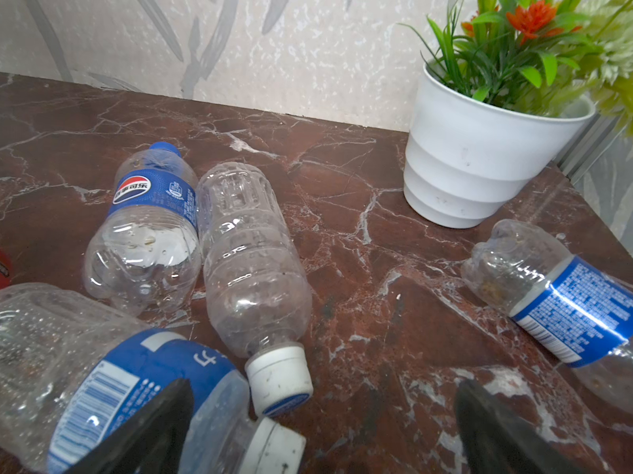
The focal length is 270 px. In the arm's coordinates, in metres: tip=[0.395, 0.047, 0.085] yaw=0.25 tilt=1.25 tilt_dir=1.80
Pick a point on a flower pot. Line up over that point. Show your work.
Flower pot: pixel (478, 149)
Spot straight below the gripper: (304, 439)
Error right in the picture ~ 0.120 m
Error up in the picture ~ 0.153 m
Picture right, in the arm's axes = (cos(yaw), sin(yaw)) = (cos(0.25), sin(0.25)) = (0.969, 0.247)
Picture up, in the arm's axes = (-sin(yaw), cos(yaw)) = (-0.247, 0.969)
Move = error right * picture right + error up * picture up = 0.120 * (0.969, 0.247) + 0.153 * (-0.247, 0.969) = (0.078, 0.178) m
New position = tip + move = (0.395, 0.047) + (0.078, 0.178) = (0.473, 0.225) m
Distance to move = sqrt(0.078**2 + 0.178**2) = 0.194 m
Lined up to begin with (within 0.02 m)? 0.194 >= 0.02, so no
